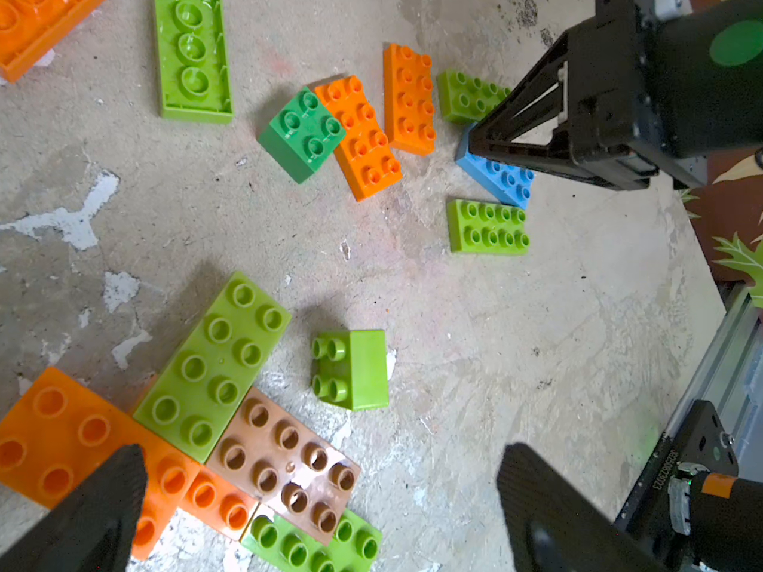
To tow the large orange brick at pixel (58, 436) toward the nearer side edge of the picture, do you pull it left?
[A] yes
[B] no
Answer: A
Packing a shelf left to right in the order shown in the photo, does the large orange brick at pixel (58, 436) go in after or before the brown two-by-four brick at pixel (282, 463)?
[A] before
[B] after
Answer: A
